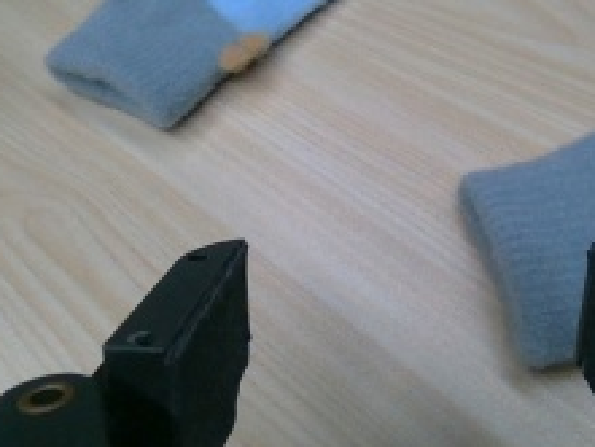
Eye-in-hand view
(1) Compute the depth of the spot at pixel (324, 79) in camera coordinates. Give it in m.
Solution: 0.204 meters.
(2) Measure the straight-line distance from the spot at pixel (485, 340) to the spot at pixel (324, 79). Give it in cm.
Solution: 10.7 centimeters.
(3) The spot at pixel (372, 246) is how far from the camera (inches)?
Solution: 6.5 inches.
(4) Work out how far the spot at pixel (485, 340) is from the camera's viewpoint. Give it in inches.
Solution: 5.7 inches.
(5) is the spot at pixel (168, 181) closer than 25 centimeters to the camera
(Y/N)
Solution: Y.
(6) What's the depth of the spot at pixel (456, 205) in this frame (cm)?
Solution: 16.7 centimeters.
